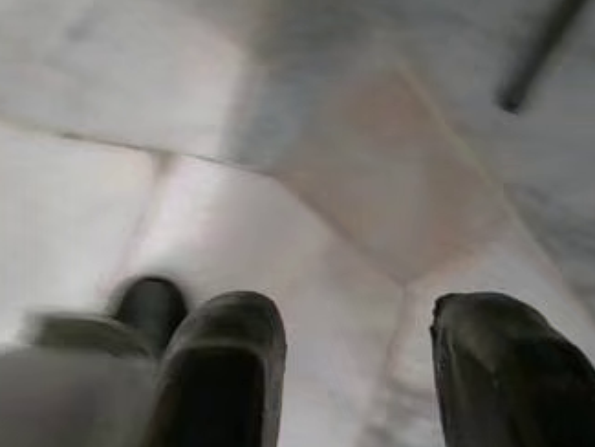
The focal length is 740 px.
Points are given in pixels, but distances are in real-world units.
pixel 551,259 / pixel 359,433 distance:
0.24 m.
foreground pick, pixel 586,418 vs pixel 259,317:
Pixel 586,418.
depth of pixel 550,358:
0.07 m.
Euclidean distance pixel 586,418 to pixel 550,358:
0.01 m.
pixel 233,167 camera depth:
0.64 m.
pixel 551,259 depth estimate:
0.67 m.
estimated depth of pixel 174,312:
0.62 m.
